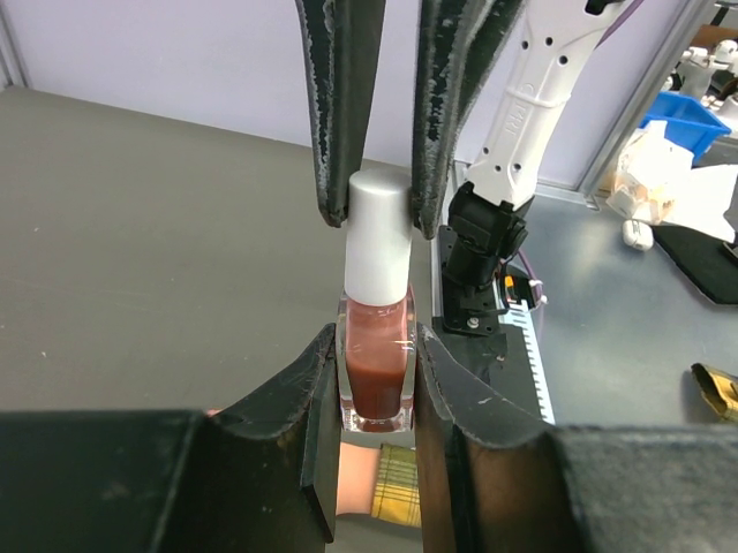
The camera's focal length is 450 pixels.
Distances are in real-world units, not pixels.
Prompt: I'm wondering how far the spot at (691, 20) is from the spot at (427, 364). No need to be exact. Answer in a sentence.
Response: I get 30 inches.

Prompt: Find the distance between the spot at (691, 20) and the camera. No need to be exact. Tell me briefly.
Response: Roughly 24 inches from the viewpoint.

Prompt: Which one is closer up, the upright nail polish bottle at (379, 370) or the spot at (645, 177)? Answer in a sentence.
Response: I'd say the upright nail polish bottle at (379, 370).

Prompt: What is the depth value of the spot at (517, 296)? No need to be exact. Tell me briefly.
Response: 23 inches.

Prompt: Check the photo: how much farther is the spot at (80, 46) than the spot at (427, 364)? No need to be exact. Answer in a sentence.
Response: I'd say 24 inches.

